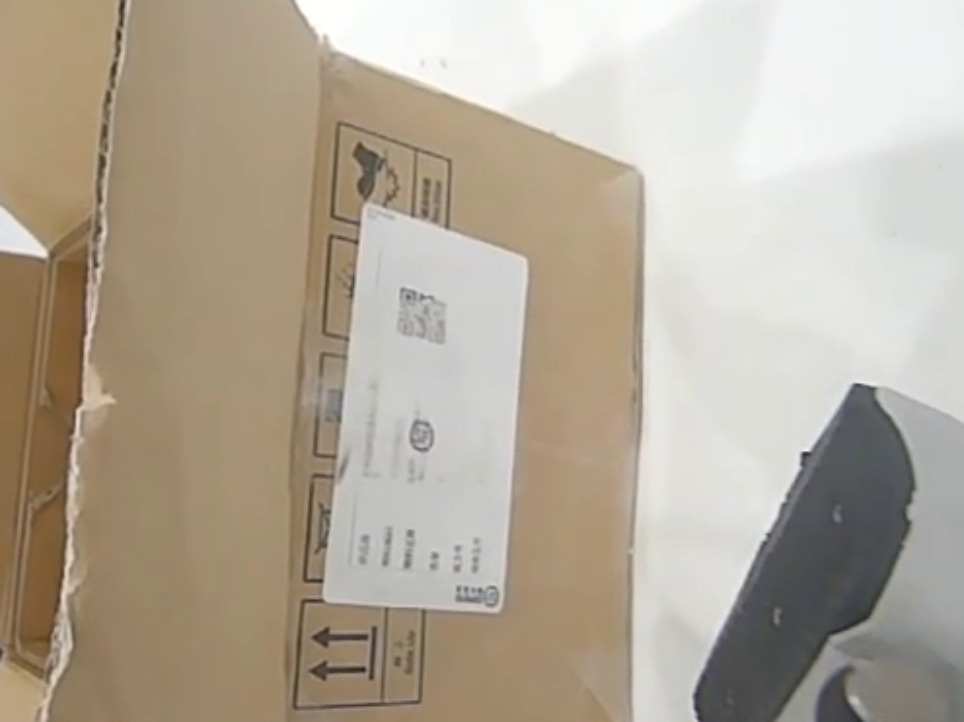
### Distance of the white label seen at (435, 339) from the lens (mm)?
312 mm.

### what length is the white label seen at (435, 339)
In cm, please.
12.5 cm.

